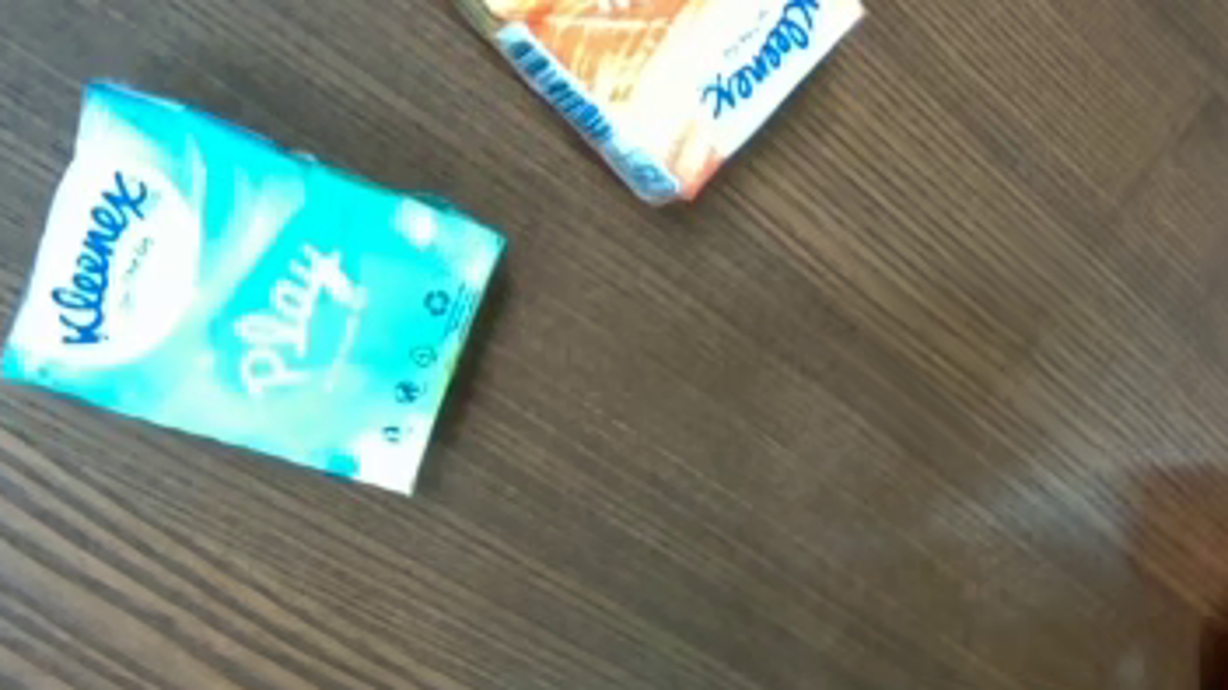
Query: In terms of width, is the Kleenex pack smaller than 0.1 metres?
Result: Yes
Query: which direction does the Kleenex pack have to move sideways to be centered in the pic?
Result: right
